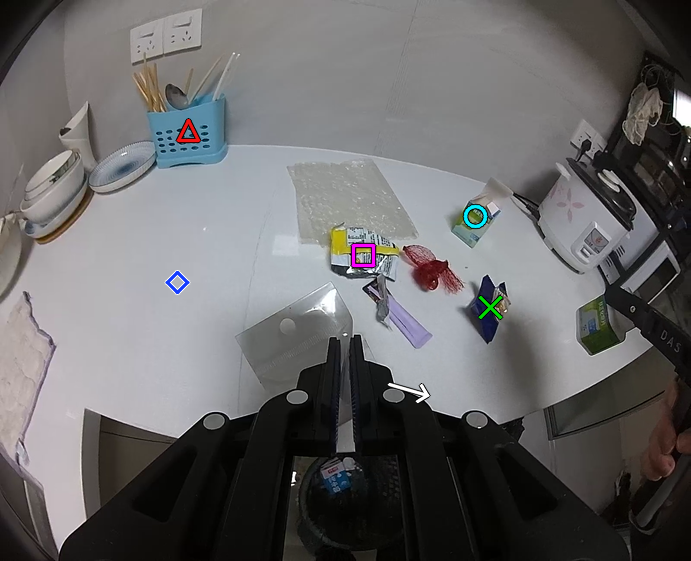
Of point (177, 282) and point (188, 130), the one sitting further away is point (188, 130).
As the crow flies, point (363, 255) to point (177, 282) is 0.243 m.
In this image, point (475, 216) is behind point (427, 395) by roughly 0.118 m.
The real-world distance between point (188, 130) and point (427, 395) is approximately 0.570 m.
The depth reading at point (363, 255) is 0.336 m.
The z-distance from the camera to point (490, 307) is 0.300 m.
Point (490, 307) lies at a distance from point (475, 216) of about 0.165 m.
